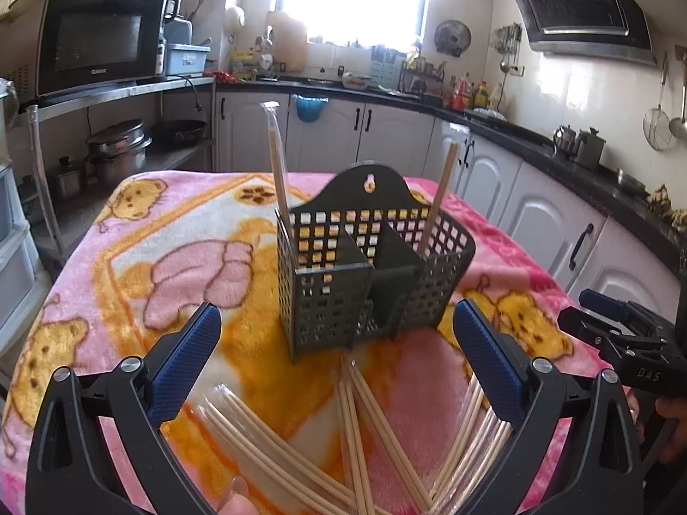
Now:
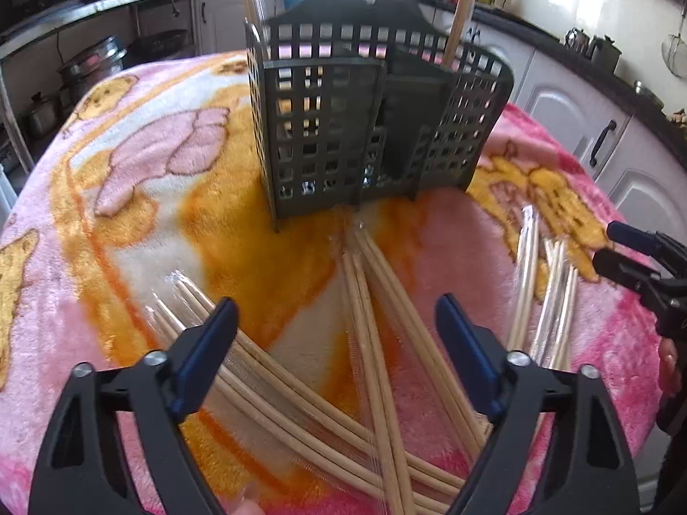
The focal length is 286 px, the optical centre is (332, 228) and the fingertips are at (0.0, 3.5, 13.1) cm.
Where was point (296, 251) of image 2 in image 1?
[306, 378]
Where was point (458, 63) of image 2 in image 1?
[432, 241]
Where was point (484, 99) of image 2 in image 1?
[450, 268]
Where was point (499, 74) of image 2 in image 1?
[465, 245]
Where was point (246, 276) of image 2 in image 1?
[272, 393]
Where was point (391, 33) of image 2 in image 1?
[384, 213]
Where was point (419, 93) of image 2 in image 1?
[398, 278]
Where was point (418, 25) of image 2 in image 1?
[405, 203]
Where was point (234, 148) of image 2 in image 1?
[259, 288]
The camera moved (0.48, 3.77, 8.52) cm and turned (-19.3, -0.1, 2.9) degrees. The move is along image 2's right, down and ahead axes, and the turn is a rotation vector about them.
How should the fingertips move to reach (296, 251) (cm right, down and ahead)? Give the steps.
Same point in image 1: (306, 378)
Lens distortion: too large to triangulate
Estimated depth ≈ 17.5 cm
Right of the camera = (x - centre x) * depth / focal length = (296 - 332) * 17.5 / 286 = -2.2 cm
Down from the camera = (y - centre y) * depth / focal length = (251 - 228) * 17.5 / 286 = 1.4 cm
Offset = (right, down, depth) - fingertips = (-2.2, 1.4, 17.5) - (0.0, 3.5, 13.1) = (-2.2, -2.1, 4.4) cm
Between the fingers? no
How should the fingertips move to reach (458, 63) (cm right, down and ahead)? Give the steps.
Same point in image 1: (432, 241)
Lens distortion: too large to triangulate
Estimated depth ≈ 19.6 cm
Right of the camera ≈ 10.8 cm
Down from the camera ≈ -14.1 cm
Offset = (right, down, depth) - fingertips = (10.8, -14.1, 19.6) - (0.0, 3.5, 13.1) = (10.8, -17.6, 6.5) cm
Between the fingers? no
